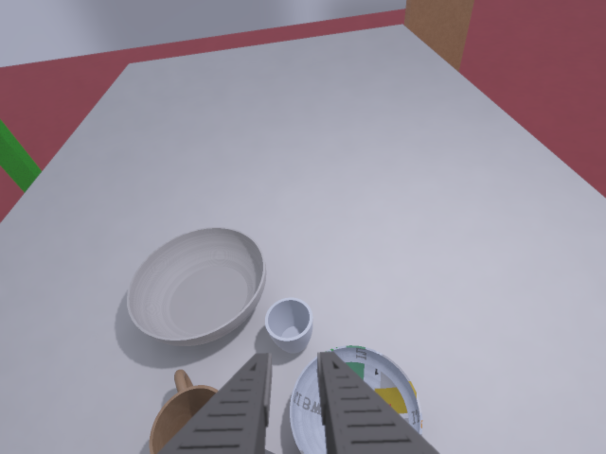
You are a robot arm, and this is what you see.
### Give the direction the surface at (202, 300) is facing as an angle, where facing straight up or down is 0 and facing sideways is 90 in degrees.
0 degrees

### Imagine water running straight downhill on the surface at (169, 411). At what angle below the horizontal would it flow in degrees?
89 degrees

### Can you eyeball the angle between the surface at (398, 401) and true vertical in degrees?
48 degrees

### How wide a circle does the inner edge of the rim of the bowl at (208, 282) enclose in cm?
17.6 centimetres

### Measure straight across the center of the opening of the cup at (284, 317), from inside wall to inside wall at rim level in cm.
4.9 centimetres

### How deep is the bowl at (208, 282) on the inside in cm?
5.1 centimetres

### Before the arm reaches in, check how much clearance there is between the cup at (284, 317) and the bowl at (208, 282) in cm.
2.0 centimetres

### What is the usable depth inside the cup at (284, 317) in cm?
5.0 centimetres

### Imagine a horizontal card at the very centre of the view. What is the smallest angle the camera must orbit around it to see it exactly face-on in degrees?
45 degrees

